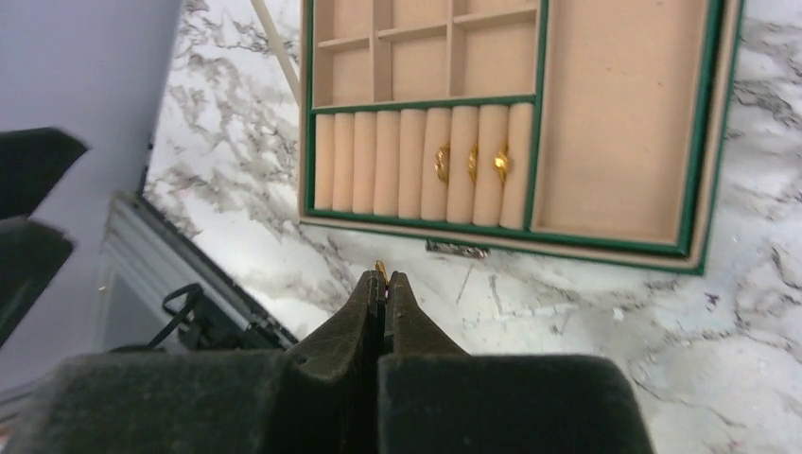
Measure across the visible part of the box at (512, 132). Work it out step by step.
True span ≈ 22.4 cm
Edges: (299, 128), (722, 136)
Apparent span = √((722 − 299)² + (136 − 128)²) = 423 px
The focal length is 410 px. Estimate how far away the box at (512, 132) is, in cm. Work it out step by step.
Distance = focal length × true span ÷ apparent span = 410 × 22.4 ÷ 423 = 21.7 cm
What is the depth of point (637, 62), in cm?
18.8
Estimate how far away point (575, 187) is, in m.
0.205
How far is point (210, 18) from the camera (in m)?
0.398
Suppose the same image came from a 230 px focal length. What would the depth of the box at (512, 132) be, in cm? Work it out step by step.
Distance = focal length × true span ÷ apparent span = 230 × 22.4 ÷ 423 = 12.2 cm
